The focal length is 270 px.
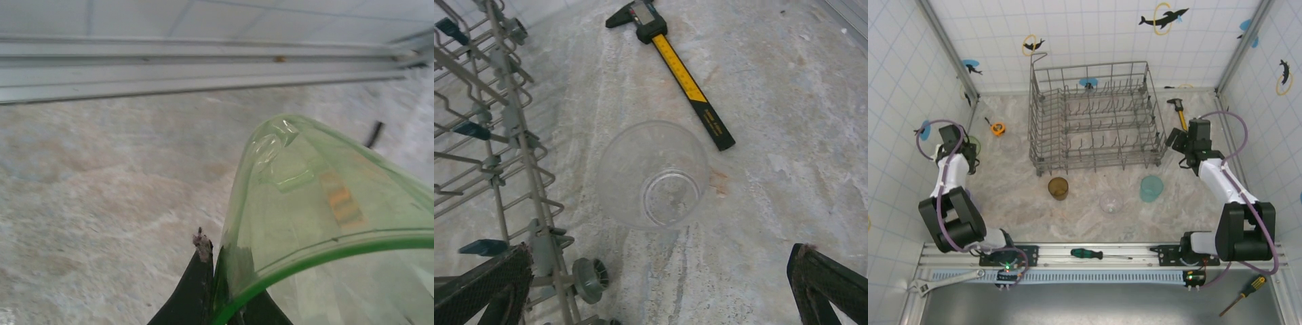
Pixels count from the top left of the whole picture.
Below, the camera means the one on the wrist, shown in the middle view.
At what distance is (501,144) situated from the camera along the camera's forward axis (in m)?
0.313

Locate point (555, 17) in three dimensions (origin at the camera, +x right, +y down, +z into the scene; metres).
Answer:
(-0.143, -0.214, 0.385)

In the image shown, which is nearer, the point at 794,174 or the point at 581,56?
the point at 794,174

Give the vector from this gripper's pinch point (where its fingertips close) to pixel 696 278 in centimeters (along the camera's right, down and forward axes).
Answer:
(3.2, 5.7, 11.5)

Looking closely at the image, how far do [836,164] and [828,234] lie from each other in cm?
5.8

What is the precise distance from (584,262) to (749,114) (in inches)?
7.74

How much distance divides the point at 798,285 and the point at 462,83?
45.8 cm

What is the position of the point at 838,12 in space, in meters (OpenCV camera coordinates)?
(0.189, -0.154, 0.268)

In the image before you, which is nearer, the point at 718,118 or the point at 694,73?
the point at 718,118

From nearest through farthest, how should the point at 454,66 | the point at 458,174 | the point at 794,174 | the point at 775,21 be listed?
the point at 454,66
the point at 794,174
the point at 775,21
the point at 458,174

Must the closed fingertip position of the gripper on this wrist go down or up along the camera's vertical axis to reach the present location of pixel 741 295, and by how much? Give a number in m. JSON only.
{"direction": "down", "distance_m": 0.066}

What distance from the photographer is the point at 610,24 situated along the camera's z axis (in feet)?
1.097

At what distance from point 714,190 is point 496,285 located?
18.5 centimetres

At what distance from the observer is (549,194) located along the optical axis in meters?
0.271

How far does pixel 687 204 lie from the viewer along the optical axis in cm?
23.3

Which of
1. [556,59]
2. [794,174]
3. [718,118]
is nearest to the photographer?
[794,174]

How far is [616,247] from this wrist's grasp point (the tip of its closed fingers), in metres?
0.150

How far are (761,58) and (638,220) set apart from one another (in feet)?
0.667

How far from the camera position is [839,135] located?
223 mm

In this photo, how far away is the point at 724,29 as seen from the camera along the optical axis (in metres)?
0.294

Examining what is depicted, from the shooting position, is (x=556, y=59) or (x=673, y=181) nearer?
(x=673, y=181)

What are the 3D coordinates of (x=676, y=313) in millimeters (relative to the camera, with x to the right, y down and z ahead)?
(17, 117, 205)

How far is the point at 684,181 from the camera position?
0.793ft

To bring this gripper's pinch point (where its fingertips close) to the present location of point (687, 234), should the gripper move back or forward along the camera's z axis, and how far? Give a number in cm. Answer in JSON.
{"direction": "forward", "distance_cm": 12.9}

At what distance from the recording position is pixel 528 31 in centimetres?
38.1

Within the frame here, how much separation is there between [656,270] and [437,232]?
0.251 metres

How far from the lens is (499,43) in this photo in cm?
24.9
